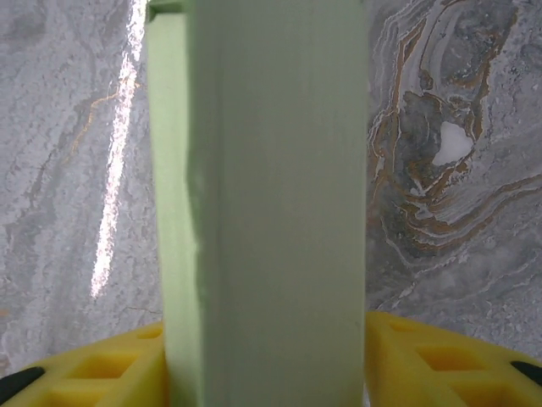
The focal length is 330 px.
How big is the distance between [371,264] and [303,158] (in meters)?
0.119

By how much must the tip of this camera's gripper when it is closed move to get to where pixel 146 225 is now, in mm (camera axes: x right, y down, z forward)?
(-64, -24, 73)

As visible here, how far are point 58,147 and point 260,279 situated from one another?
14.8 cm

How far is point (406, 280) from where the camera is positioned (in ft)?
0.554

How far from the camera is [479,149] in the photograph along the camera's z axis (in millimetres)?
162

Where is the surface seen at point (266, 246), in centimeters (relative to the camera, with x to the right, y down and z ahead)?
(-0.1, 0.8, 6.4)

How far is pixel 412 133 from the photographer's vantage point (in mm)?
161

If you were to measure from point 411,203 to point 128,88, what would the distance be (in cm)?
15.0

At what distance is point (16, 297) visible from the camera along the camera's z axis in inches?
6.66

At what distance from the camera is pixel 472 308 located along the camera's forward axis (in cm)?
17.0

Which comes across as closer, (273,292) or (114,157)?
(273,292)

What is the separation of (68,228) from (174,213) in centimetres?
13.6

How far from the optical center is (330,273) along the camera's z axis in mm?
69

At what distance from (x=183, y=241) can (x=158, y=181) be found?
0.012 m

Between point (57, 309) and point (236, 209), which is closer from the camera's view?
point (236, 209)

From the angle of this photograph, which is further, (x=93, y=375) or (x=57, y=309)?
(x=57, y=309)

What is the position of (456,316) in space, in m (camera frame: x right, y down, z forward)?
(0.096, 0.059, 0.171)

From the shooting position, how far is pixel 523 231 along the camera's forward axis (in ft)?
0.545

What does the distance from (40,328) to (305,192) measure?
0.179 metres

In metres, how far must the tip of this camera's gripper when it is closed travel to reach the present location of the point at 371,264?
0.090

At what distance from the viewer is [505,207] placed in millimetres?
165

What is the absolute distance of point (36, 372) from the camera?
6.3 centimetres

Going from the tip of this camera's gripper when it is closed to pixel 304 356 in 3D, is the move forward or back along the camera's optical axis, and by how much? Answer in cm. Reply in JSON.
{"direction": "back", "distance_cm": 2.5}

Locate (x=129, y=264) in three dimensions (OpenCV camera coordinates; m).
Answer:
(-0.072, 0.031, 0.168)

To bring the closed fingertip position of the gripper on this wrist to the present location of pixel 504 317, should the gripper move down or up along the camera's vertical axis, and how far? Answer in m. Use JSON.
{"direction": "down", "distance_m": 0.024}
